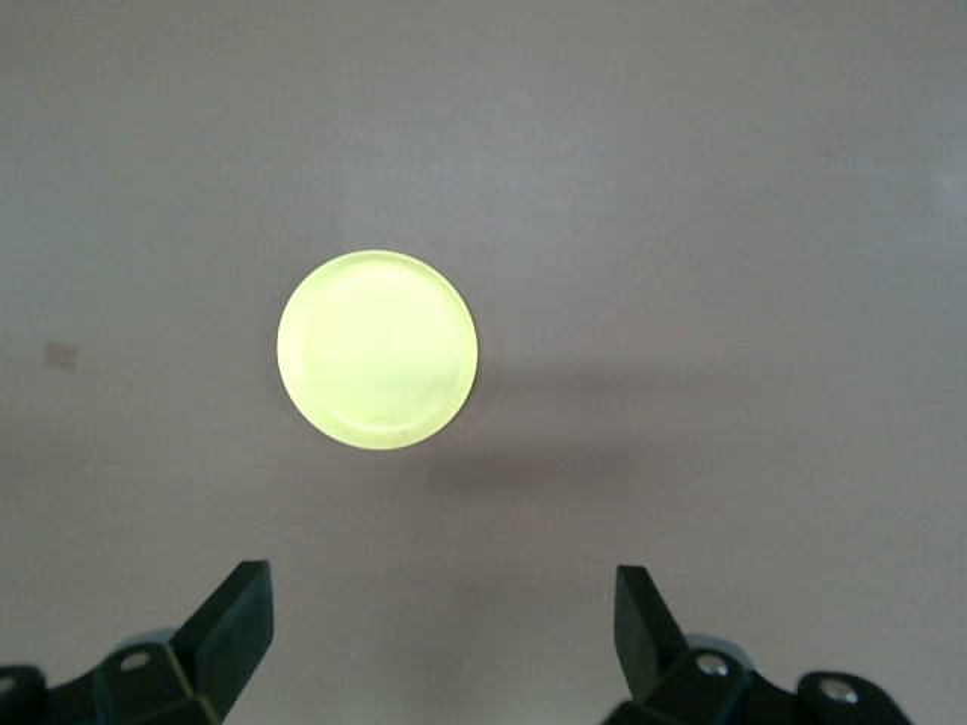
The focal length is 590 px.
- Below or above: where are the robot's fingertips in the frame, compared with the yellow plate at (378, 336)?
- below
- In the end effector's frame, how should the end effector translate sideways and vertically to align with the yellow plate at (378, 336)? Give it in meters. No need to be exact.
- 0.09 m left and 0.04 m up
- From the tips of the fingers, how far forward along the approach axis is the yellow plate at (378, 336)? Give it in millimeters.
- approximately 401 mm
